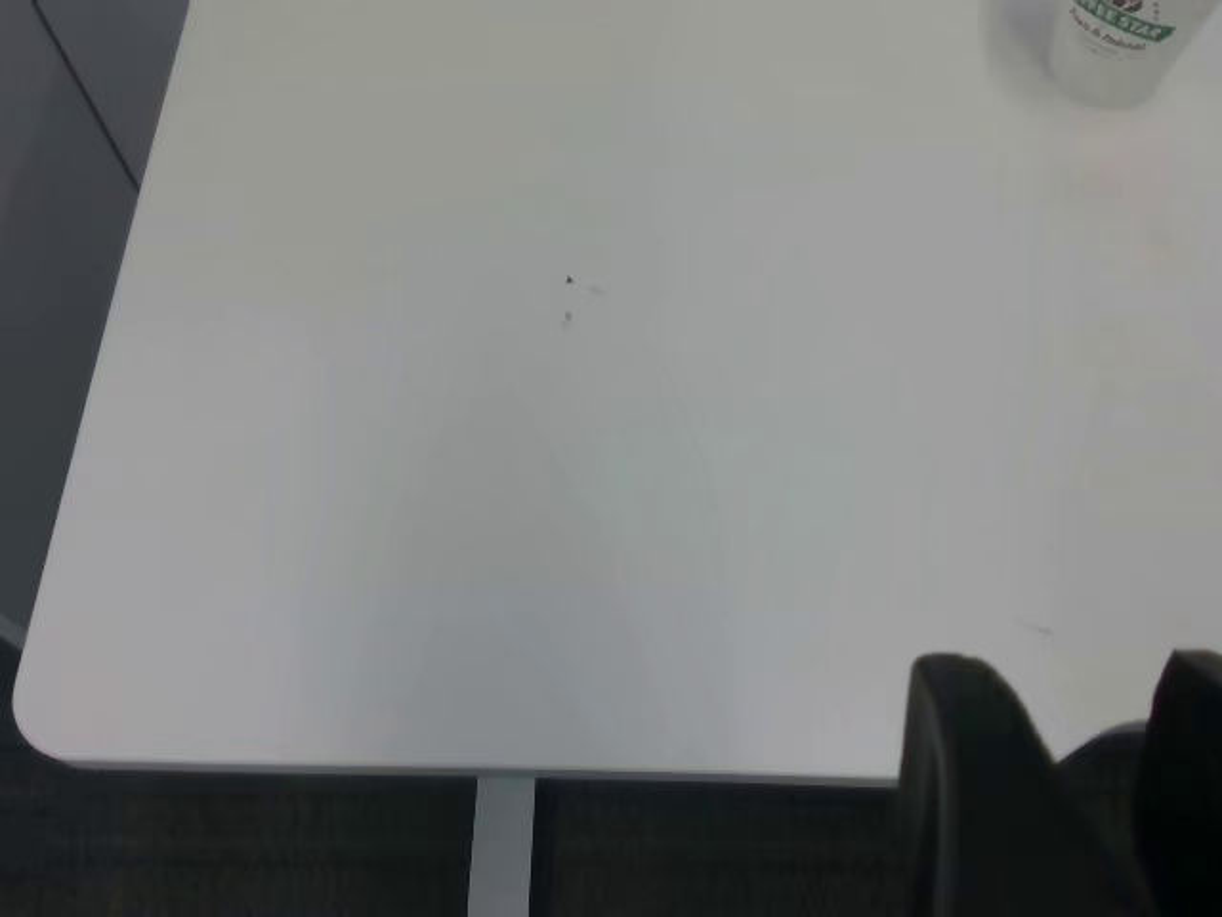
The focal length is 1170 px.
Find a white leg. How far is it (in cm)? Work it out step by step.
Pixel: (503, 835)
Endpoints: (472, 845), (532, 848)
Size in the image = sqrt((532 - 472)^2 + (848 - 845)^2) = 60 px
True size ≈ 6.1 cm
Distance = focal length * true size / size in the image = 1170 * 6.1 / 60 = 119.0 cm
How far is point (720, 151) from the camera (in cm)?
59.4
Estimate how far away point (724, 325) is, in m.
0.550
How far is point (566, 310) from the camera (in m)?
0.553
